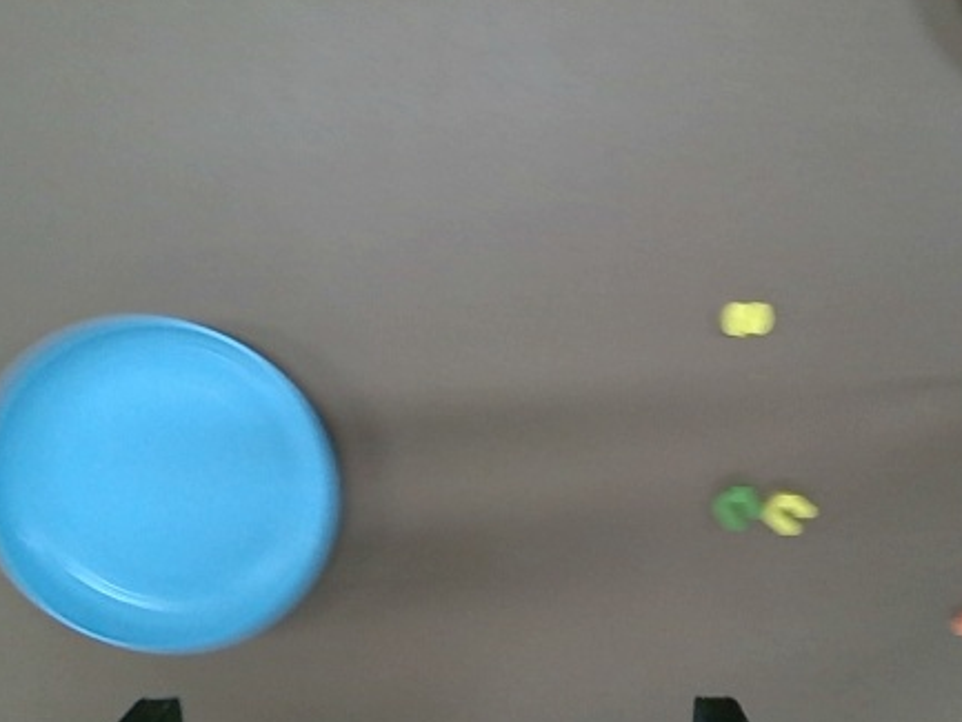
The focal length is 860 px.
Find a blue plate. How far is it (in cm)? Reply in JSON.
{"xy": [156, 485], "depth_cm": 50.5}
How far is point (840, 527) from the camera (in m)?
0.546
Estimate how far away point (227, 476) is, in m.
0.506
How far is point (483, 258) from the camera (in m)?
0.498
